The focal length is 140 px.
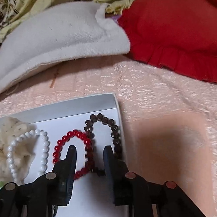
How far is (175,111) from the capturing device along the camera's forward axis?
0.546 feet

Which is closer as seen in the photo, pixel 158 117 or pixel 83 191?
pixel 83 191

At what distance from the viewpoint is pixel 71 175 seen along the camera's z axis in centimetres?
8.3

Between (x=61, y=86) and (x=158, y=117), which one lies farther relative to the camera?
(x=61, y=86)

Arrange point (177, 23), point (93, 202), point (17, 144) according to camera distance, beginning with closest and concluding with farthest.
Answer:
point (93, 202), point (17, 144), point (177, 23)

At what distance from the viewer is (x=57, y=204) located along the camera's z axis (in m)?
0.060

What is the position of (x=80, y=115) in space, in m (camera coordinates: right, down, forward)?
(-0.042, 0.010, 0.199)

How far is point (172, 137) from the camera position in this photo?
5.86 inches

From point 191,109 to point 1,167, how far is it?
29.4 cm

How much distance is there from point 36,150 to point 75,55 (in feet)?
0.544

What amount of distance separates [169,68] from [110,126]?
14.0cm

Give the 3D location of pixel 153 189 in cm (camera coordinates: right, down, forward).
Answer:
(3.0, 4.9, 7.0)

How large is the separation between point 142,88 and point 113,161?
0.423 ft

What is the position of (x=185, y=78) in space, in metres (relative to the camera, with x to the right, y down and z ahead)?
(0.129, -0.050, 0.194)

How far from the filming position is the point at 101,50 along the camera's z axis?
200mm

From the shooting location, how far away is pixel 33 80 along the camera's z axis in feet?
0.943

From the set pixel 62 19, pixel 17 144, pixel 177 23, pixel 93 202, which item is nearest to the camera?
pixel 93 202

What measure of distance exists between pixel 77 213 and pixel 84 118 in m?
0.133

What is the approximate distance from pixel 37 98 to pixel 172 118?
0.244m

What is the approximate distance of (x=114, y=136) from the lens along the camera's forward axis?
167mm

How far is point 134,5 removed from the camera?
0.270 meters

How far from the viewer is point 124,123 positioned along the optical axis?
176 mm
